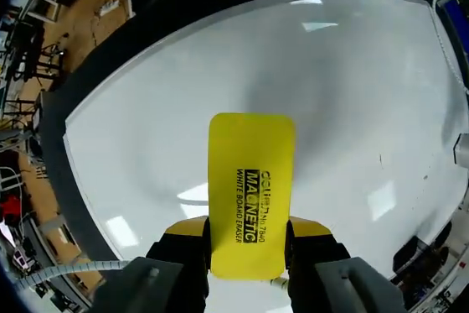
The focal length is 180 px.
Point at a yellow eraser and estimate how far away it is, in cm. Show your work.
Position in the image: (249, 144)
Edge pixels: (208, 195), (290, 197)
Size in the image = sqrt((290 - 208)^2 + (197 - 195)^2) = 82 px
Real size: about 4.3 cm
Depth = focal length * real size / size in the image = 180 * 4.3 / 82 = 9.4 cm
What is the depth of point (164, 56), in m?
0.174
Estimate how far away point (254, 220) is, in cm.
8.8
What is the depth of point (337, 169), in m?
0.185
